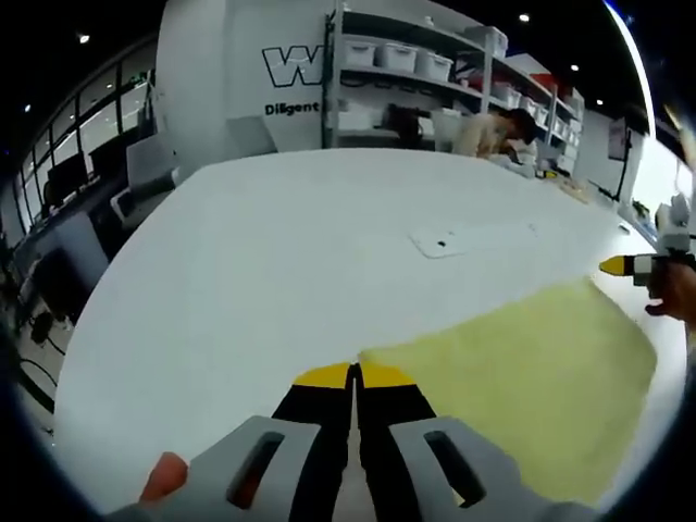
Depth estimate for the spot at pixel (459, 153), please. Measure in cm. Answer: Depth: 123.5 cm.
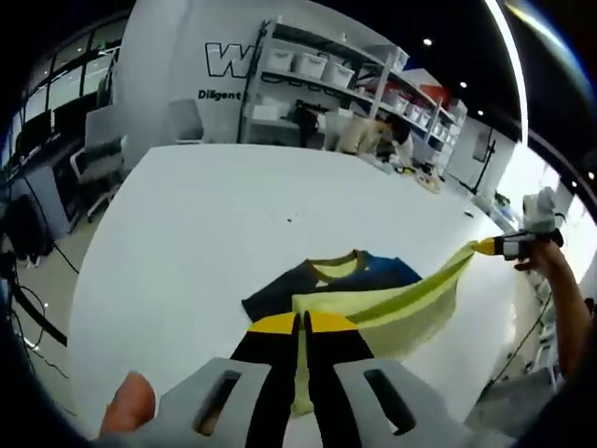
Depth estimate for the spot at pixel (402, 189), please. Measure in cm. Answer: Depth: 88.8 cm.
